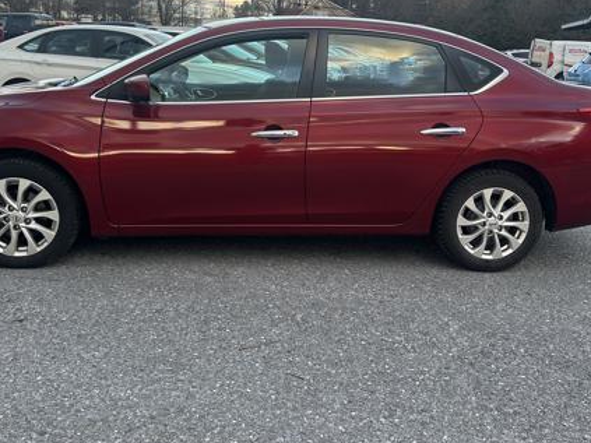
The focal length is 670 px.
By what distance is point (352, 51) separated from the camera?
4.34 metres

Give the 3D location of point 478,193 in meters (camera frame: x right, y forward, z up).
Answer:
(1.19, 4.39, 0.18)

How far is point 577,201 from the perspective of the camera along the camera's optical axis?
4.48 meters

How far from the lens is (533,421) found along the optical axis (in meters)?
2.84

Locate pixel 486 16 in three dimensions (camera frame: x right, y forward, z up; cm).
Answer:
(1573, 5453, 1689)

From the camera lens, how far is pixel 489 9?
56.5 metres

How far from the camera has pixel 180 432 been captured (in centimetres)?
269

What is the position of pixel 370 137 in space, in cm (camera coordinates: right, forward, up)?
(47, 422, 53)

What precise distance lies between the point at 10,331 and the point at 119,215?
3.43 feet

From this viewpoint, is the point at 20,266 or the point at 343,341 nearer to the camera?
the point at 343,341

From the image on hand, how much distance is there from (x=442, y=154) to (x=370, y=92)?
1.98 feet

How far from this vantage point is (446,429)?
9.05 ft

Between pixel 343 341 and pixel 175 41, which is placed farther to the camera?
pixel 175 41

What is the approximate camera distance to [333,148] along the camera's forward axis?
13.8 feet

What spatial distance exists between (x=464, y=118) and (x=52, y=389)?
2.87 m

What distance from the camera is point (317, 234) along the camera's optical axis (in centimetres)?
447

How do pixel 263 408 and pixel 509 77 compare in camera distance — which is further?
pixel 509 77

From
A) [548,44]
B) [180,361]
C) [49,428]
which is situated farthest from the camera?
[548,44]

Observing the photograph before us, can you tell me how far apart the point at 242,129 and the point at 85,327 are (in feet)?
4.86

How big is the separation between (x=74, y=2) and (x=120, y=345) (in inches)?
2851

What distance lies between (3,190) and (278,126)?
1746 millimetres

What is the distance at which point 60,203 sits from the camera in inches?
165

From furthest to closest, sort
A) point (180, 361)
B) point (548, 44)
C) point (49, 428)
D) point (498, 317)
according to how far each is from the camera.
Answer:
point (548, 44), point (498, 317), point (180, 361), point (49, 428)
